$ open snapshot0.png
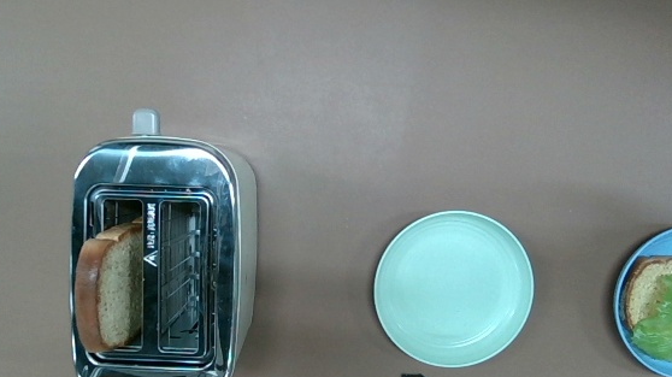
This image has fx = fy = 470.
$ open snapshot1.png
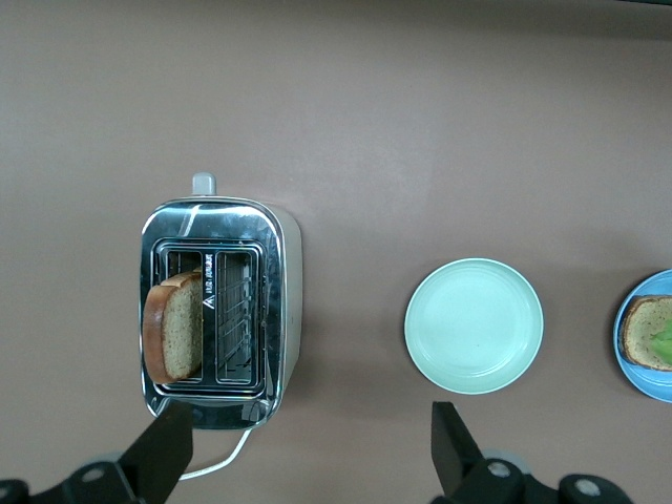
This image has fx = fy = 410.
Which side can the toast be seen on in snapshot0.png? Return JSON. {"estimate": "left"}
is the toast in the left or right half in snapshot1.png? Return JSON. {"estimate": "left"}
